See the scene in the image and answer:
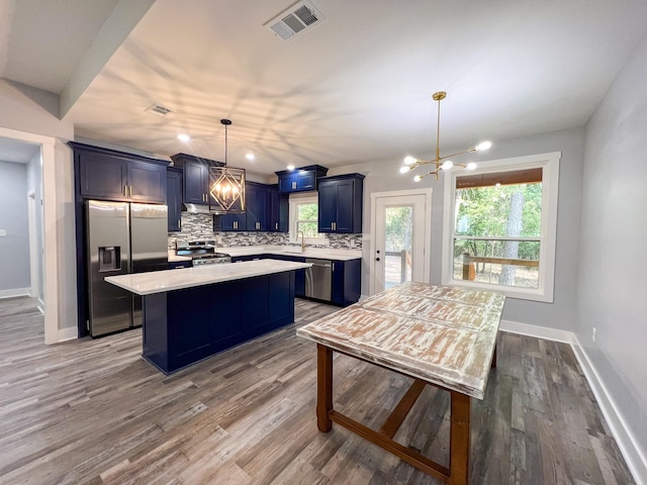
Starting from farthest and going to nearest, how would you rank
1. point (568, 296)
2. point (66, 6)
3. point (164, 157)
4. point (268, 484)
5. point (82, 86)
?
1. point (164, 157)
2. point (568, 296)
3. point (82, 86)
4. point (66, 6)
5. point (268, 484)

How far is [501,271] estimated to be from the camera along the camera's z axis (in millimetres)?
3711

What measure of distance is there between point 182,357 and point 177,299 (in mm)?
565

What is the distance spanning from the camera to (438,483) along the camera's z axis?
1443 mm

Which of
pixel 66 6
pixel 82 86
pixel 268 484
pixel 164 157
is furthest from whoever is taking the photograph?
pixel 164 157

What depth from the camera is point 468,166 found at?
2.57 metres

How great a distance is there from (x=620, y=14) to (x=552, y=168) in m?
2.12

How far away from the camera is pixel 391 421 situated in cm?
176

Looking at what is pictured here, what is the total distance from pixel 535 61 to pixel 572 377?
8.94ft

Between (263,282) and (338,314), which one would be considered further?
(263,282)

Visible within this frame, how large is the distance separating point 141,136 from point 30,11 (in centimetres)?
183

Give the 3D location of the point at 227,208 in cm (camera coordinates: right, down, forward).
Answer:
(-109, -39, 303)

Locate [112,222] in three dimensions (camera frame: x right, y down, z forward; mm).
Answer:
(-2631, -246, 3309)

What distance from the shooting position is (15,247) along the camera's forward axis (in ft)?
16.2

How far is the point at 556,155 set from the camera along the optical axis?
127 inches

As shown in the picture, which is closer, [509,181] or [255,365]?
[255,365]

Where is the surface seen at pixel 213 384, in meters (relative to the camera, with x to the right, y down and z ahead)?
(-0.95, 1.23, 2.29)

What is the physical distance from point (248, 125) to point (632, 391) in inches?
155

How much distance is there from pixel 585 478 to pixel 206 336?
9.67 feet

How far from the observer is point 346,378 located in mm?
2445

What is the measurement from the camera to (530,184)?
11.5 ft

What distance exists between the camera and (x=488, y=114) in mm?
2785

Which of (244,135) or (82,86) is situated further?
(244,135)
